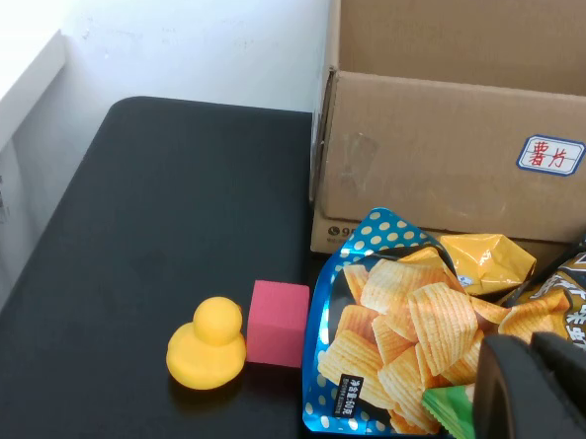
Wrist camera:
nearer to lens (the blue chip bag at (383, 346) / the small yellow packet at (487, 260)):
blue chip bag
